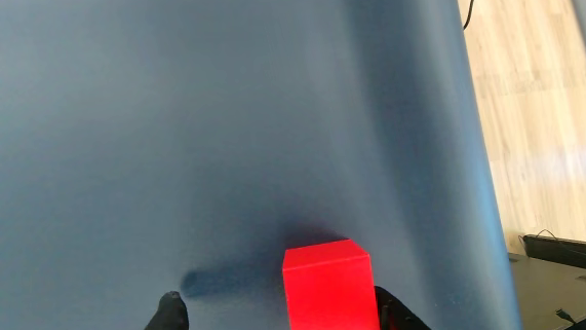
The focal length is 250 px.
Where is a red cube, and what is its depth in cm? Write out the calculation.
Position in the image: (329, 281)
Endpoints: (287, 303), (374, 291)
Span in pixels = √((374 − 287)² + (303 − 291)²) = 88 px
Physical span ≈ 3.6 cm
Depth = focal length × physical span / span in pixels = 250 × 3.6 / 88 = 10.2 cm
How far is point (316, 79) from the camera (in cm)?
13.9
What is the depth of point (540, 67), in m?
1.048
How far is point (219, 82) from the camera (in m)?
0.130
